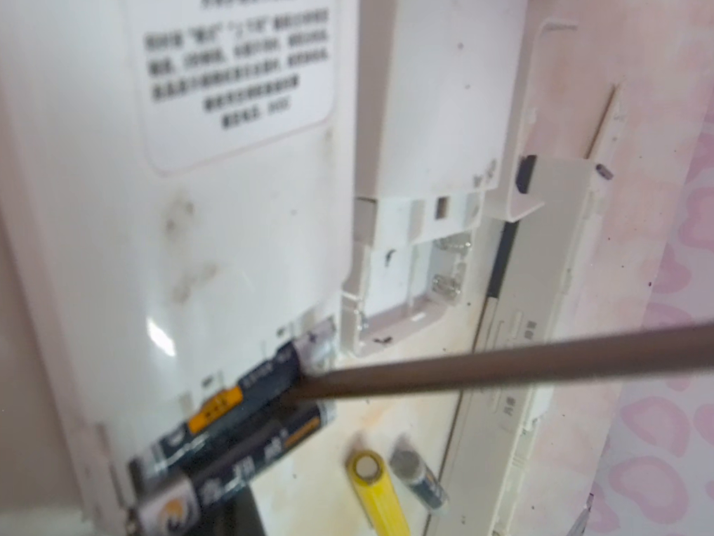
Determine the additional camera distance of pixel [639, 124] over pixel [257, 317].
(A) 0.293 meters
(B) 0.581 meters
A
whats closer to the camera pixel [255, 406] or pixel [412, 270]
(A) pixel [255, 406]
(B) pixel [412, 270]
A
Identify the one closer to the camera: pixel [656, 318] or pixel [481, 505].
(A) pixel [656, 318]
(B) pixel [481, 505]
B
Tell me if pixel [265, 376] is beyond 0.03 meters from the camera.
(A) No
(B) Yes
B
Could you work out the distance between pixel [481, 505] and pixel [257, 317]?
(A) 0.100 meters
(B) 0.166 meters
B
What's the spatial distance between pixel [639, 124] and pixel [255, 406]?
(A) 1.580 meters
(B) 0.169 meters
(C) 0.750 meters
(D) 0.356 meters
D
